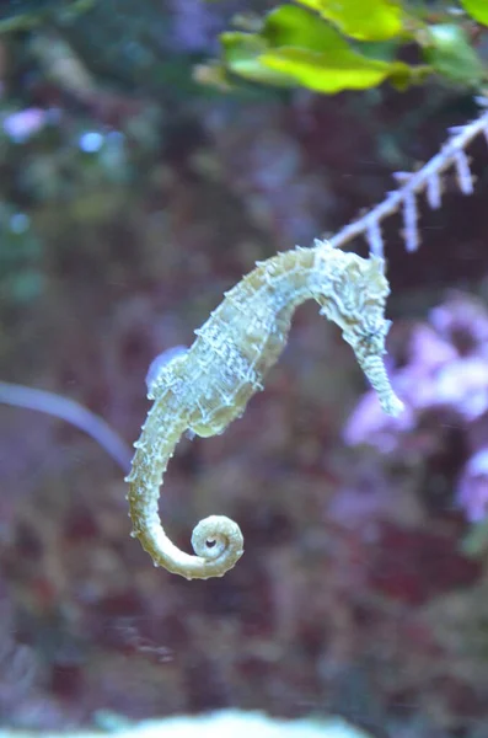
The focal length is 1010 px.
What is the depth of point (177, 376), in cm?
16.9
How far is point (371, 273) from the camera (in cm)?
15.6
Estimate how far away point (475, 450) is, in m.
0.256
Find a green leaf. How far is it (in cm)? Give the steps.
Pixel: (310, 57)
Edge pixels: (221, 39), (421, 76)
Apparent size = √((421 - 221)² + (76 - 39)²) = 203 px
Real size ≈ 4.3 cm
Depth = focal length · real size / apparent size = 1010 · 4.3 / 203 = 21.4 cm
